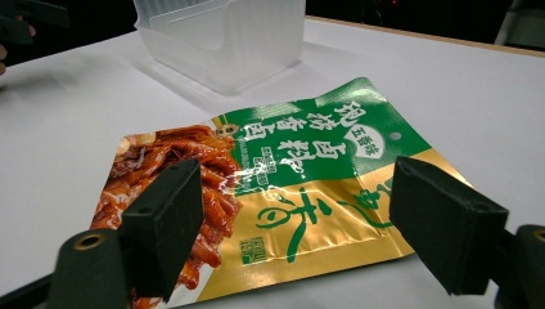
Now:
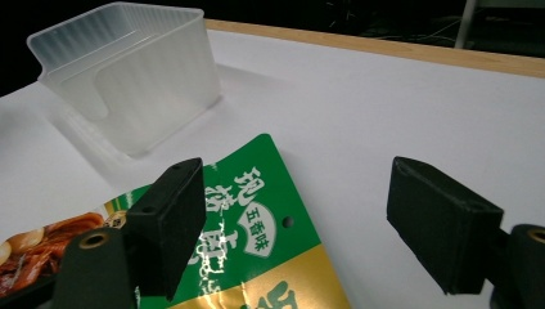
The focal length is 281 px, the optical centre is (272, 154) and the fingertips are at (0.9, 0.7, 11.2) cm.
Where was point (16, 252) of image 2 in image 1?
[134, 147]
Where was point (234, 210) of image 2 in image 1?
[338, 130]
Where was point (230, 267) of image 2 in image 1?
[345, 165]
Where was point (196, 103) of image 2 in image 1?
[281, 60]
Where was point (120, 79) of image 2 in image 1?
[239, 16]
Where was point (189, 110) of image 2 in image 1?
[276, 63]
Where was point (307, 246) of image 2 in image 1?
[419, 150]
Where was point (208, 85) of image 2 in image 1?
[295, 47]
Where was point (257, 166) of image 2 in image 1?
[356, 100]
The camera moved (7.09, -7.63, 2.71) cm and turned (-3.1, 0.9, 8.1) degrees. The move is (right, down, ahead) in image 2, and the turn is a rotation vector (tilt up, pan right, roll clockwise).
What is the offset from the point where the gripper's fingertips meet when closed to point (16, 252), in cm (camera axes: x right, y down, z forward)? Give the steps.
Match in image 1: (134, 147)
Lens distortion: small
With the camera's turn undone = (134, 147) rotated by (3.1, -0.9, -8.1) degrees = (128, 152)
Parallax in x = 128 - 16 = 112 px
Pixels from centre = 128 - 272 = -144 px
Depth = (focal length * move right - pixels from centre * move ahead) / parallax = (281 * 7.09 - (-144) * 2.71) / 112 = (1992.29 - (-390.24)) / 112 = 2382.53 / 112 = 21.3 cm
Right of the camera ≈ -19.6 cm
Down from the camera ≈ 7.5 cm
From the fingertips = (right, down, depth) - fingertips = (-19.6, 7.5, 21.3) - (0.9, 0.7, 11.2) = (-20.5, 6.8, 10.1) cm
If I closed now, would that point be between the fingertips? no
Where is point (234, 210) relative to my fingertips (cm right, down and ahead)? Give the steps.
Match in image 1: (338, 130)
Lens distortion: small
With the camera's turn undone = (338, 130) rotated by (3.1, -0.9, -8.1) degrees = (329, 106)
Parallax in y = 106 - 210 = -104 px
Pixels from centre = 106 - 154 = -48 px
Depth = (focal length * move down - pixels from centre * move ahead) / parallax = (281 * (-7.63) - (-48) * 2.71) / (-104) = (-2144.03 - (-130.08)) / (-104) = -2013.95 / (-104) = 19.4 cm
Right of the camera = (x - centre x) * depth / focal length = (234 - 272) * 19.4 / 281 = -2.6 cm
Down from the camera = (y - centre y) * depth / focal length = (210 - 154) * 19.4 / 281 = 3.9 cm
From the fingertips = (right, down, depth) - fingertips = (-2.6, 3.9, 19.4) - (0.9, 0.7, 11.2) = (-3.5, 3.2, 8.2) cm
If I closed now, would that point be between the fingertips? no
